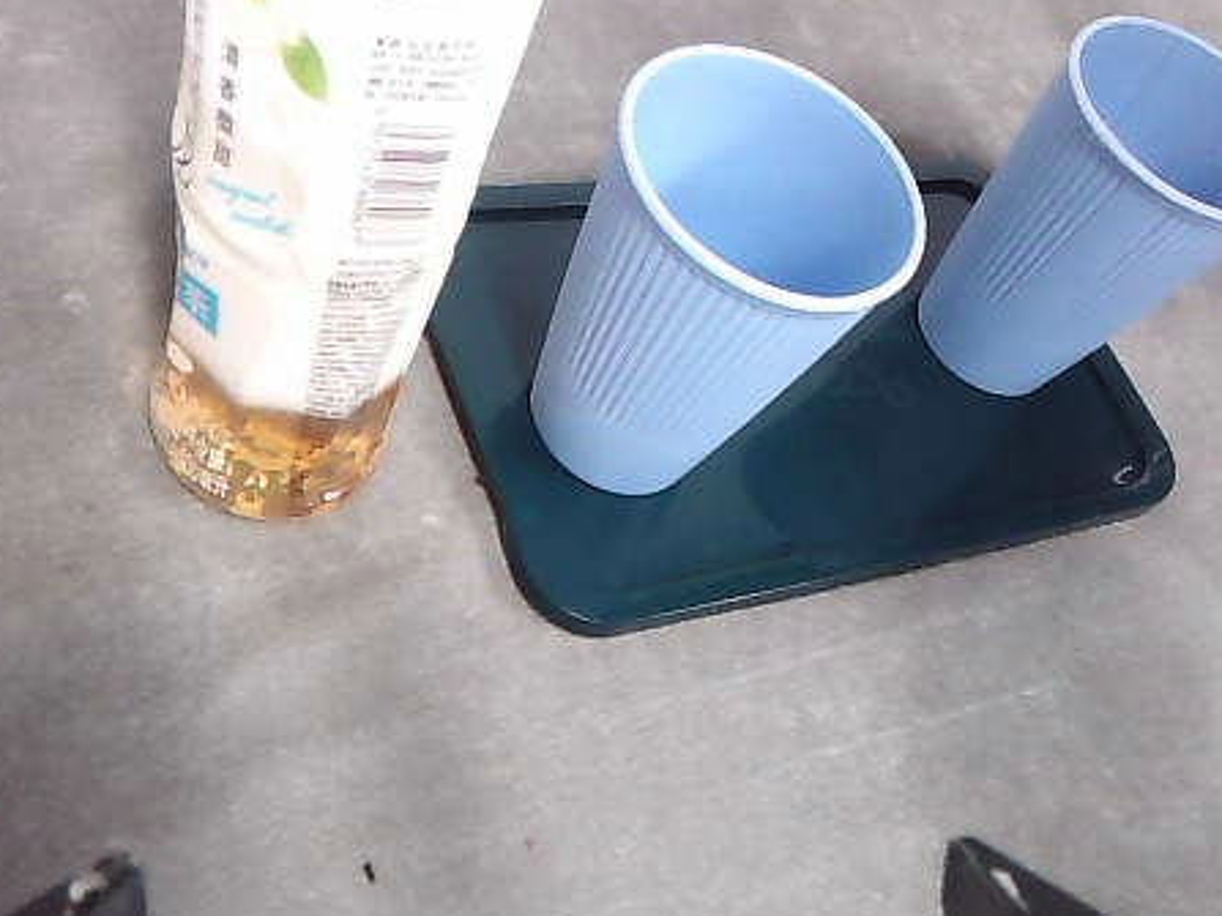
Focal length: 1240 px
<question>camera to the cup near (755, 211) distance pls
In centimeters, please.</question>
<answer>35.6 cm.</answer>
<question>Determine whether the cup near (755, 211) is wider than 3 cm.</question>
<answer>Yes.</answer>
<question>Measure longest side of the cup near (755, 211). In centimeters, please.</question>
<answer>12.1 cm.</answer>
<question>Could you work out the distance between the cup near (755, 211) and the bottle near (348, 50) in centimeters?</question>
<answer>17.0 cm.</answer>
